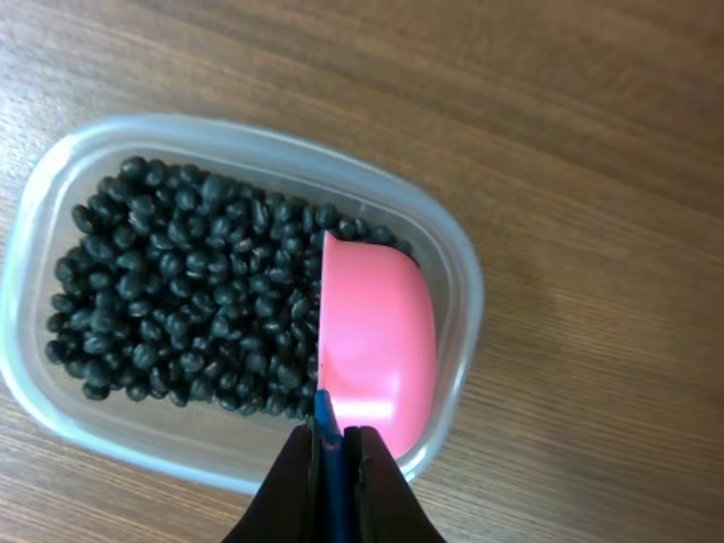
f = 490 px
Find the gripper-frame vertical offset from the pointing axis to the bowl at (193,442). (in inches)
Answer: 2.3 inches down
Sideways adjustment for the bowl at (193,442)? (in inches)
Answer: 2.1 inches to the left
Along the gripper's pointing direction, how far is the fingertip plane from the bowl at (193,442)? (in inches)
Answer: Approx. 2.5 inches
